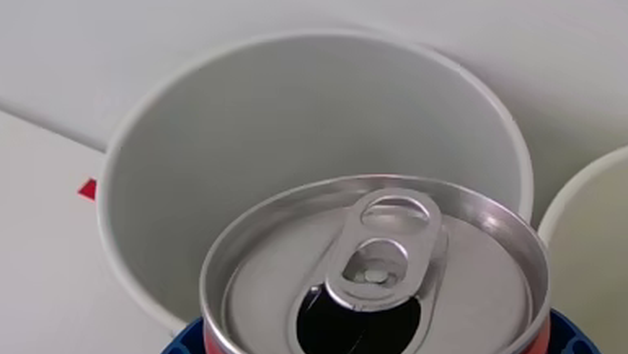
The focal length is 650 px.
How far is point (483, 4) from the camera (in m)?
0.350
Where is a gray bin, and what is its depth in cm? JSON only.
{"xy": [268, 144], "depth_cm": 40.7}
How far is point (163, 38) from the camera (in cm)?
47.5
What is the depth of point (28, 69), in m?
0.585
